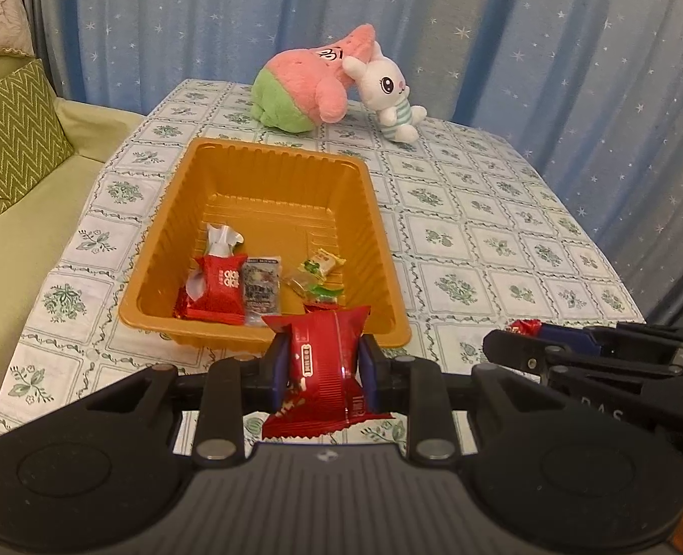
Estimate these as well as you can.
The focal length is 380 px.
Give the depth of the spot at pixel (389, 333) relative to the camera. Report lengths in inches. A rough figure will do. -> The camera is 11 inches from the spot at pixel (389, 333).
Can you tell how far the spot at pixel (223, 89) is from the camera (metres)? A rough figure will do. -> It's about 0.69 metres away.
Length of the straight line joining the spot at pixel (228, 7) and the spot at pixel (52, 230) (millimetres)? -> That's roughly 733 millimetres.
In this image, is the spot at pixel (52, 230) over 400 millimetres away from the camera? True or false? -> true
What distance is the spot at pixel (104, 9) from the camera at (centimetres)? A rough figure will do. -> Roughly 77 centimetres.
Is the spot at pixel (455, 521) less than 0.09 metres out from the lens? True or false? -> true
